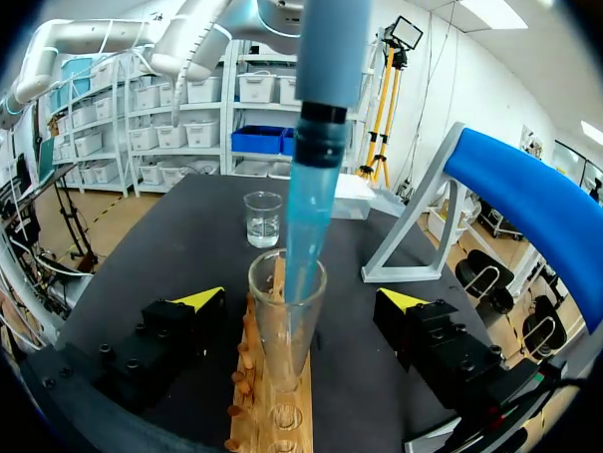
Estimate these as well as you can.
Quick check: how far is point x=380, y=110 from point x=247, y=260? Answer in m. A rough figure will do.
1.5 meters
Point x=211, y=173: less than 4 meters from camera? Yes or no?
yes
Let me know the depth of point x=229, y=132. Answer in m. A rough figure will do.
1.6 meters
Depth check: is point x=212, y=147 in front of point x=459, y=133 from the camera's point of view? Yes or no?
no
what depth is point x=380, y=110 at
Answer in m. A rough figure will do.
1.3 meters
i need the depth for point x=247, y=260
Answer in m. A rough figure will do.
0.3 meters
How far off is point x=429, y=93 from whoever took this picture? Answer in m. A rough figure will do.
1.8 meters
